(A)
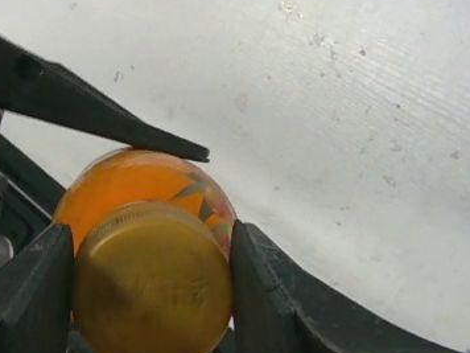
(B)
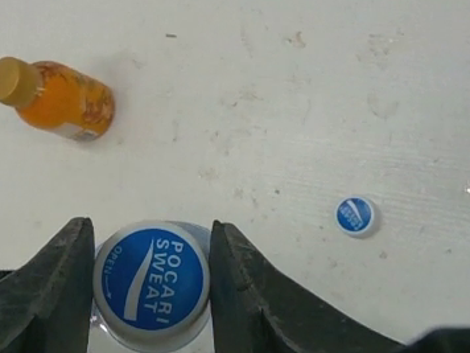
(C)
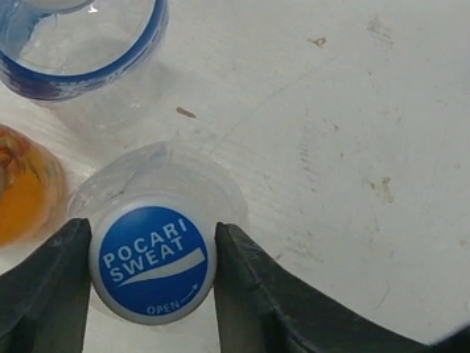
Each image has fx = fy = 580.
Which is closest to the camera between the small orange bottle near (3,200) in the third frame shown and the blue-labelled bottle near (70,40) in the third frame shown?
The blue-labelled bottle.
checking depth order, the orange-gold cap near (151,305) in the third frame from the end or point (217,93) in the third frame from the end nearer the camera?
The orange-gold cap near (151,305) in the third frame from the end.
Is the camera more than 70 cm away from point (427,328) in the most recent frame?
No.
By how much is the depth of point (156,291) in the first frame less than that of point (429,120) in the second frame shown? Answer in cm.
30.8 cm.
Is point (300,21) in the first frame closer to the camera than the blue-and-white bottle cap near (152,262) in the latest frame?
No.
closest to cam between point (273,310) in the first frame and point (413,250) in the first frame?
Point (273,310) in the first frame.
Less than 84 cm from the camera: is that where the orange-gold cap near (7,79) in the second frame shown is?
Yes.
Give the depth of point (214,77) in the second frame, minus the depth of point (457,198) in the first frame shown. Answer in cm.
11.7 cm.
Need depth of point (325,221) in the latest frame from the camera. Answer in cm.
Around 34.9 cm.
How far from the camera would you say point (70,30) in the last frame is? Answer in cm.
Around 16.5 cm.
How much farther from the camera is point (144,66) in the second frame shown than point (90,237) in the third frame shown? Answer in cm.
41.3 cm.
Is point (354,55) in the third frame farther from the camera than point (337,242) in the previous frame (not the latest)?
No.
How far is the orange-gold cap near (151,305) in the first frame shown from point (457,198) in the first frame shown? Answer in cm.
Around 31.5 cm.
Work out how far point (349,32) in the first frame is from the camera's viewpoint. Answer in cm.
Around 42.3 cm.
